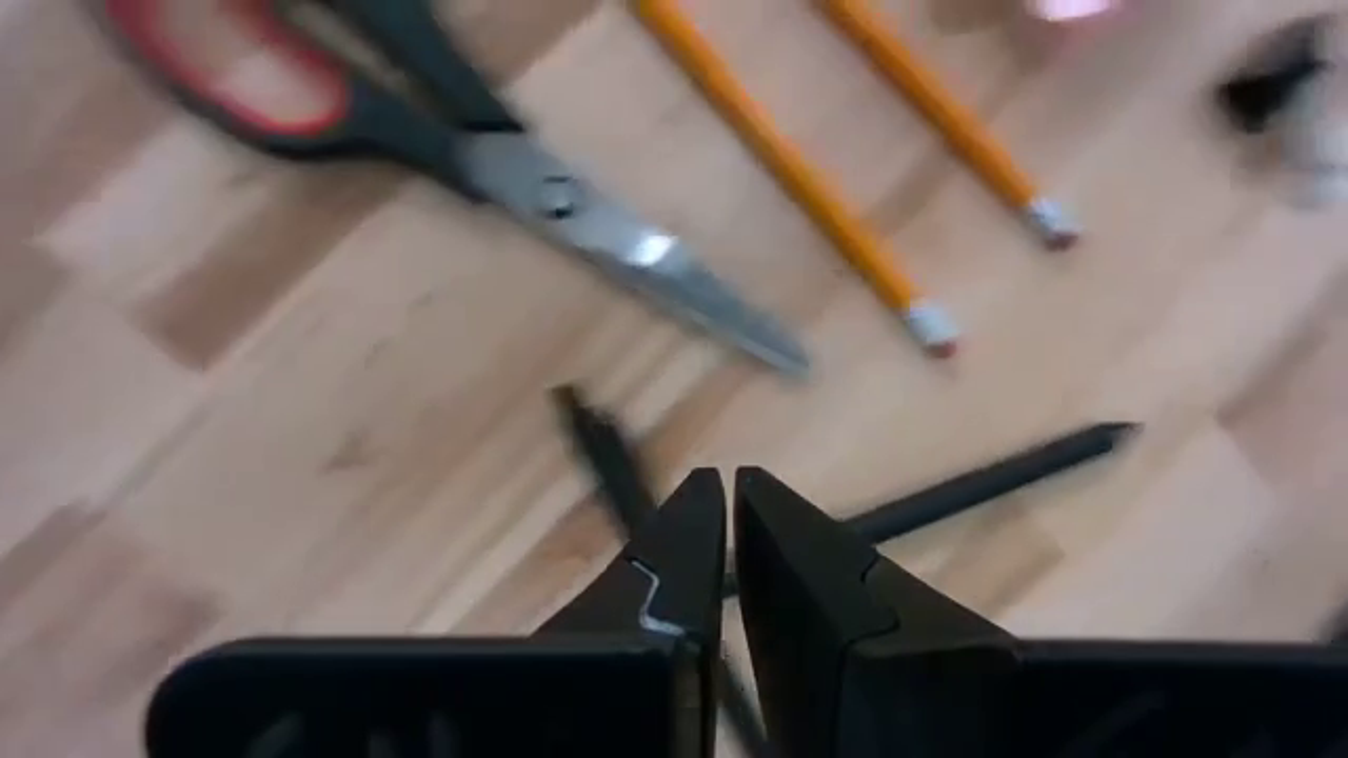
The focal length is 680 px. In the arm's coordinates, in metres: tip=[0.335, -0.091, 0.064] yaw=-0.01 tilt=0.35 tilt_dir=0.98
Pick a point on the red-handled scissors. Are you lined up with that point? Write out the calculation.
Red-handled scissors: at (441, 129)
Spot straight below the gripper: (663, 441)
Error right in the picture ~ -0.054 m
Error up in the picture ~ 0.076 m
Picture right, in the arm's axes = (cos(yaw), sin(yaw)) = (cos(-0.01), sin(-0.01)) = (1.000, -0.010)
Picture up, in the arm's axes = (-sin(yaw), cos(yaw)) = (0.010, 1.000)
Move = error right * picture right + error up * picture up = -0.054 * (1.000, -0.010) + 0.076 * (0.010, 1.000) = (-0.053, 0.077) m
Target = tip + move = (0.335, -0.091) + (-0.053, 0.077) = (0.282, -0.014) m
Length of the move = sqrt((-0.053)**2 + 0.077**2) = 0.093 m
Lined up (within 0.02 m)? 0.093 >= 0.02, so no
